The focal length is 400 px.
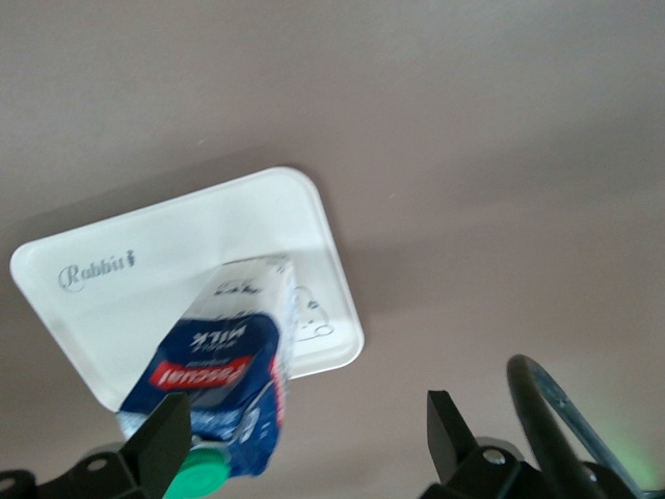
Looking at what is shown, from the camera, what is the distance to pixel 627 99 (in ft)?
1.08

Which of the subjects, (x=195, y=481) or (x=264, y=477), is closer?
(x=195, y=481)

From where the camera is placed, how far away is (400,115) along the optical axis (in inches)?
13.23

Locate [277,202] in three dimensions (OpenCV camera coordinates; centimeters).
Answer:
(-5.1, -4.4, 36.3)

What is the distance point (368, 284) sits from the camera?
15.78 inches

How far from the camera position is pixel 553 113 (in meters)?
0.33

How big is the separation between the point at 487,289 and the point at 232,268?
25.1 centimetres

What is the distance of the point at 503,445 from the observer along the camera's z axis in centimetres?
49.1

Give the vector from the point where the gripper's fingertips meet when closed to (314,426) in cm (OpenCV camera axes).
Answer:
(-1.4, 15.1, 31.6)

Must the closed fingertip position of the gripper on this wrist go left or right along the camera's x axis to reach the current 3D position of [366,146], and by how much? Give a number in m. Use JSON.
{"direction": "right", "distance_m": 0.038}

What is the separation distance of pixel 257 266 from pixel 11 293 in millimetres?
265

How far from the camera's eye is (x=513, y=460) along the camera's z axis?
0.335ft

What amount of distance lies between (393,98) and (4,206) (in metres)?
0.37

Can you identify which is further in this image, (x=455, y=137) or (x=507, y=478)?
(x=455, y=137)

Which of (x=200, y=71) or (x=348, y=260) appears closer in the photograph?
(x=200, y=71)

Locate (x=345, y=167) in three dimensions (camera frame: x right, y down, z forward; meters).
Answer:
(0.009, -0.073, 0.354)

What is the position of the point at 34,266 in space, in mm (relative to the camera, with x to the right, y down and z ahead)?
(-294, 15, 390)

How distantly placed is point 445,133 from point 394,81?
0.201 feet

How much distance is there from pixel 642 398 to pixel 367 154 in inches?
16.88

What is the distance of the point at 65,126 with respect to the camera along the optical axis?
13.45 inches

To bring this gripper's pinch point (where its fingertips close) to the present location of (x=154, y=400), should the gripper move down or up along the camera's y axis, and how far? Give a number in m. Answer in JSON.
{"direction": "down", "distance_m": 0.022}

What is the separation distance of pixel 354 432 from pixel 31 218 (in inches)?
16.25

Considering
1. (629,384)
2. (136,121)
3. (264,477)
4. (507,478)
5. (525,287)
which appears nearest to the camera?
(507,478)

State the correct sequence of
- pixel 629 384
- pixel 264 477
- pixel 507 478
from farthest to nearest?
pixel 264 477
pixel 629 384
pixel 507 478

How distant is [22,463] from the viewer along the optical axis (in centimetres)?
50.7

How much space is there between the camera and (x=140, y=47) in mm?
317

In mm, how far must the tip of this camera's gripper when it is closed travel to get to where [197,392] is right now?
89
